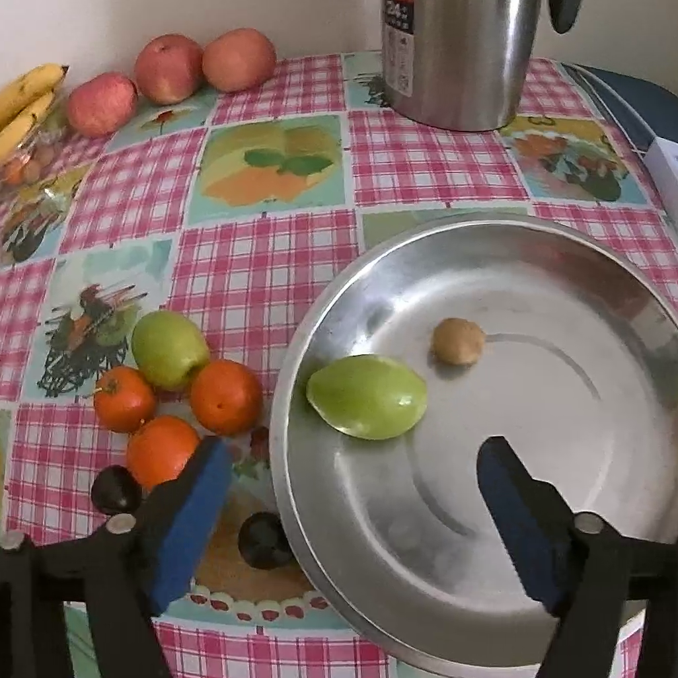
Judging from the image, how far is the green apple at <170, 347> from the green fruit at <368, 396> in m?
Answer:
0.102
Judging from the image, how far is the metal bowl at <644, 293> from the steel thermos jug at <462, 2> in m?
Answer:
0.224
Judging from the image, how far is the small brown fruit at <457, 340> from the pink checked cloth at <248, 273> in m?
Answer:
0.133
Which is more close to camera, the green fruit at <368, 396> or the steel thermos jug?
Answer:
green fruit
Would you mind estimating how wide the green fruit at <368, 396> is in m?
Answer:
0.038
